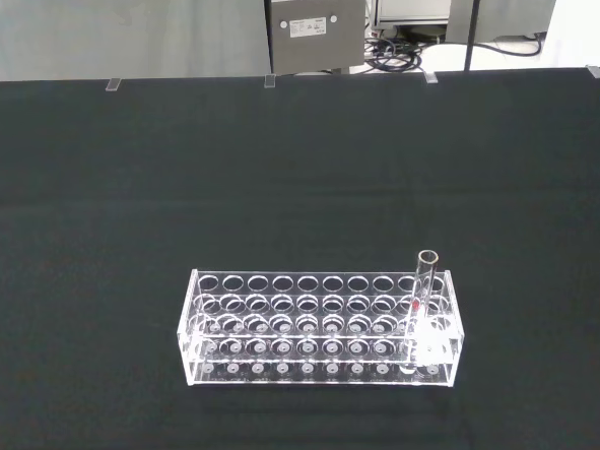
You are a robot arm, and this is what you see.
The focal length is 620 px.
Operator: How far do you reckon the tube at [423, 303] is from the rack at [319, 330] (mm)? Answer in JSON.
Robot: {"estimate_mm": 101}
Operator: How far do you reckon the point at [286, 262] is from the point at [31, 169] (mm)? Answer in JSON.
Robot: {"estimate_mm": 401}
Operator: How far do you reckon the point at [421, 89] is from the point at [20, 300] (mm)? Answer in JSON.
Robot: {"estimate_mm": 676}
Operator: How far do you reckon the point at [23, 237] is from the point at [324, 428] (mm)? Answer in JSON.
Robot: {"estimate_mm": 439}
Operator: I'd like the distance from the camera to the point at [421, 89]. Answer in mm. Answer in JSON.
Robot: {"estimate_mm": 1018}
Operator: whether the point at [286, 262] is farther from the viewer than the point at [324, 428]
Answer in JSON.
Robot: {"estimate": true}
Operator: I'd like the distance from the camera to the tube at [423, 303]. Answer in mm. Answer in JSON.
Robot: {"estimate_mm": 532}
